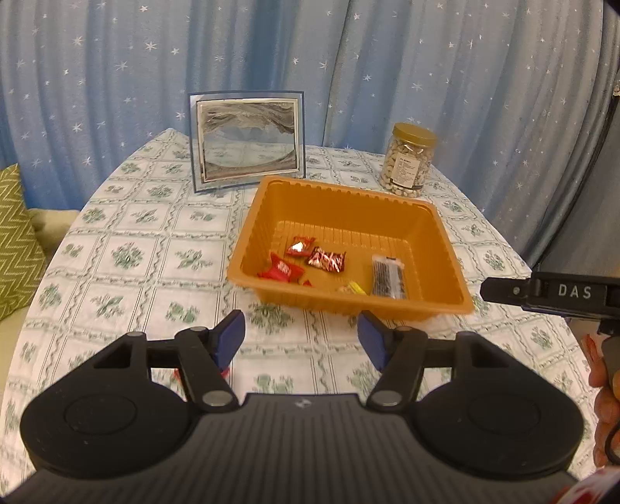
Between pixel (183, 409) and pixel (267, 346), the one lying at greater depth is pixel (267, 346).
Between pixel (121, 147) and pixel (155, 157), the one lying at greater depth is pixel (121, 147).
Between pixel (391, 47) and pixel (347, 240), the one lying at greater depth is pixel (391, 47).
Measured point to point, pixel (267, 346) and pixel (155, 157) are 50.4 centimeters apart.
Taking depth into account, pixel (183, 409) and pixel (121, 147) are 87.8 centimeters apart.
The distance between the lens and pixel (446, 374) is 27.6 centimeters.
